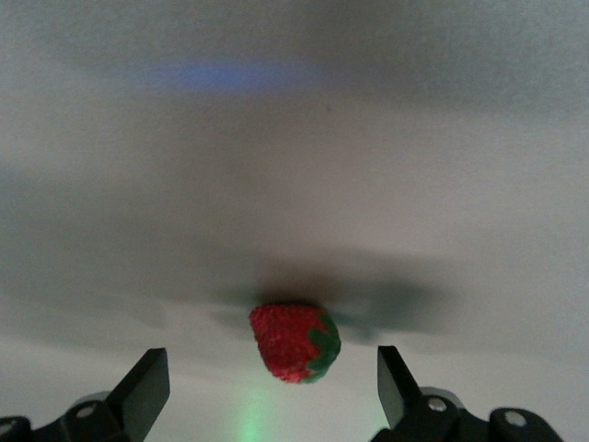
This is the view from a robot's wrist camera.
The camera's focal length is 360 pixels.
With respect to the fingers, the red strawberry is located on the right.
